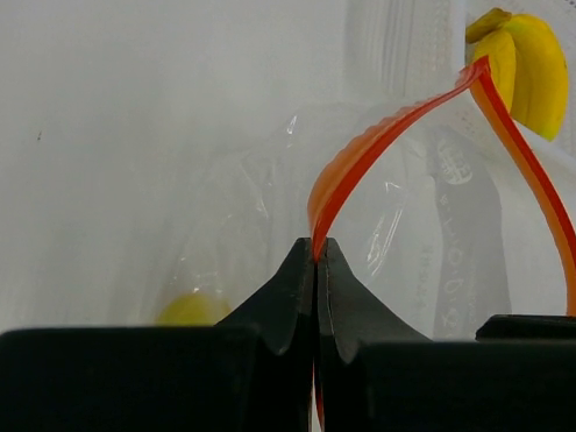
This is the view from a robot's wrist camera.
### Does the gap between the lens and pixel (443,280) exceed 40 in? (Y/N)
N.

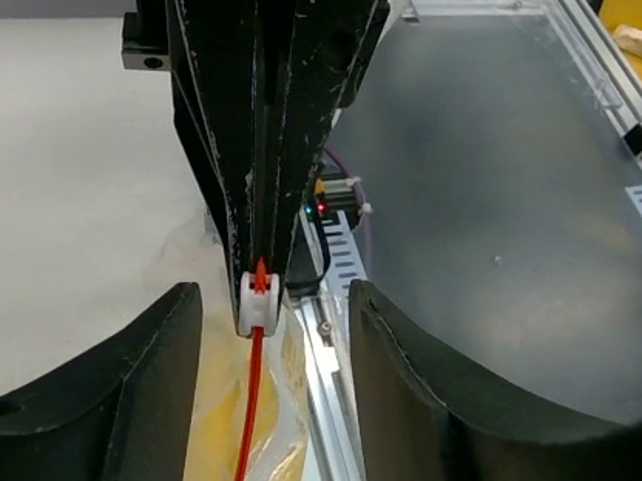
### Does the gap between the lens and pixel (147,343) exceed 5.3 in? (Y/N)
N.

